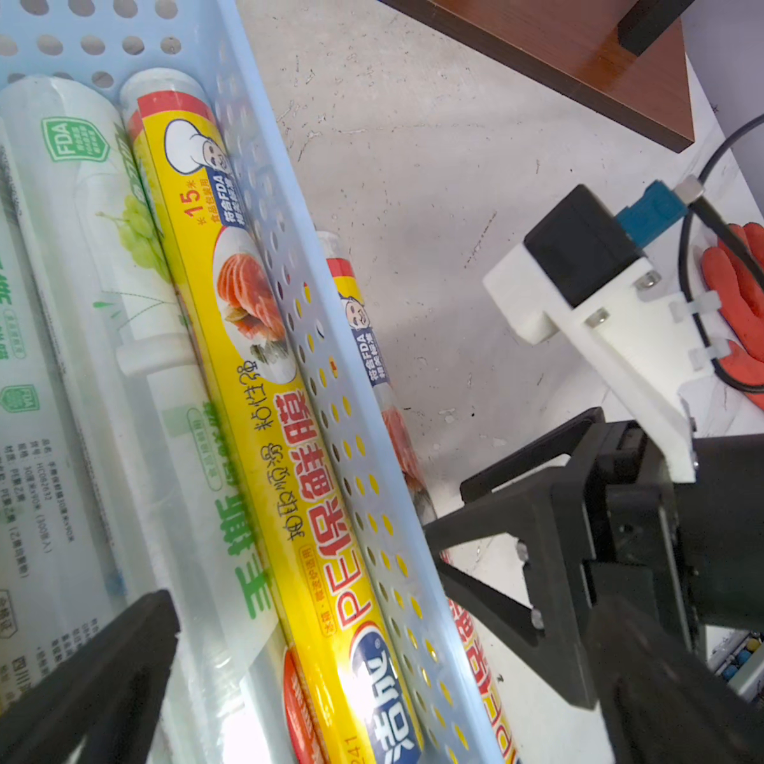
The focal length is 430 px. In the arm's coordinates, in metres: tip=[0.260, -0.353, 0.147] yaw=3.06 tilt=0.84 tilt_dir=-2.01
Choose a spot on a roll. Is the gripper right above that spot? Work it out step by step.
Roll: pixel (145, 412)
Spot straight below the gripper: (314, 577)
Error right in the picture ≈ -0.067 m
Error up in the picture ≈ 0.056 m
Picture right, in the arm's axes = (cos(yaw), sin(yaw)) = (cos(3.06), sin(3.06)) = (-0.997, 0.082)
Picture up, in the arm's axes = (-sin(yaw), cos(yaw)) = (-0.082, -0.997)
Move = error right · picture right + error up · picture up = -0.067 · (-0.997, 0.082) + 0.056 · (-0.082, -0.997) = (0.062, -0.061) m
New position = tip + move = (0.260, -0.353) + (0.062, -0.061) = (0.322, -0.414) m
Distance to move = √(0.062² + (-0.061)²) = 0.087 m
Lined up (within 0.02 m)? 0.087 ≥ 0.02, so no
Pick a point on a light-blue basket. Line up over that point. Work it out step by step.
Light-blue basket: pixel (188, 35)
Spot straight below the gripper: (314, 577)
Error right in the picture ≈ -0.069 m
Error up in the picture ≈ 0.206 m
Picture right, in the arm's axes = (cos(yaw), sin(yaw)) = (cos(3.06), sin(3.06)) = (-0.997, 0.082)
Picture up, in the arm's axes = (-sin(yaw), cos(yaw)) = (-0.082, -0.997)
Move = error right · picture right + error up · picture up = -0.069 · (-0.997, 0.082) + 0.206 · (-0.082, -0.997) = (0.052, -0.211) m
New position = tip + move = (0.260, -0.353) + (0.052, -0.211) = (0.312, -0.564) m
Distance to move = √(0.052² + (-0.211)²) = 0.217 m
Already lined up (within 0.02 m)? 0.217 ≥ 0.02, so no
